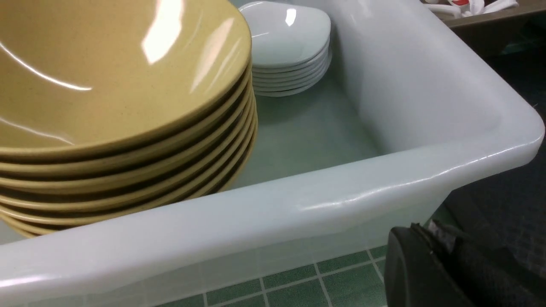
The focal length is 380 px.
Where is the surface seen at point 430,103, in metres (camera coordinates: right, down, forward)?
(0.121, -0.043, 0.302)

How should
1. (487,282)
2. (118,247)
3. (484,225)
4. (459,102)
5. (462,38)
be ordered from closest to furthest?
(487,282) < (118,247) < (459,102) < (484,225) < (462,38)

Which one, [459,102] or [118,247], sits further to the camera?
[459,102]

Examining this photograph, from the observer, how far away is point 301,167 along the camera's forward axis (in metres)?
0.396

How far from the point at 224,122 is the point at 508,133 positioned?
171 millimetres

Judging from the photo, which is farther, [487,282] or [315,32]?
[315,32]

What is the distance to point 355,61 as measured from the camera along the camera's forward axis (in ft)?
1.374

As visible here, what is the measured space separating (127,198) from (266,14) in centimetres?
32.1

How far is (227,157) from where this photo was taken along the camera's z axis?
264 millimetres

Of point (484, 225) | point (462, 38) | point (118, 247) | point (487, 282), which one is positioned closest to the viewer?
point (487, 282)

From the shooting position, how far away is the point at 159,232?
7.56 inches

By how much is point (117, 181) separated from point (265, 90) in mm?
238

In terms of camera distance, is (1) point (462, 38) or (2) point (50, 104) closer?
(2) point (50, 104)

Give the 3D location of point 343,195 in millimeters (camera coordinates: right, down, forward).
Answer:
(36, 19, 202)

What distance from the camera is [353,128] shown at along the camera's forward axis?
0.426m

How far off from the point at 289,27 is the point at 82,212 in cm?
32.5

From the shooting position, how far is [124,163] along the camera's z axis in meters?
0.211

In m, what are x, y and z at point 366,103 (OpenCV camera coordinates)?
(0.098, -0.058, 0.411)

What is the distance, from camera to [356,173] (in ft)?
0.687

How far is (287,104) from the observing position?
45.8cm

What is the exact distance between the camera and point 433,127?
0.990 feet

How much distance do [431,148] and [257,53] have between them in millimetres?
256

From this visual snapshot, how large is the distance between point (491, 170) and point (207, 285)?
0.728 ft
